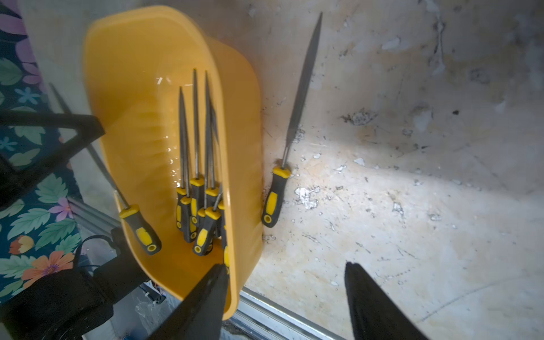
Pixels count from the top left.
the yellow storage box at 146,46 fingertip range (mm) = 214
the thin dark blade at 312,48 fingertip range (mm) = 145
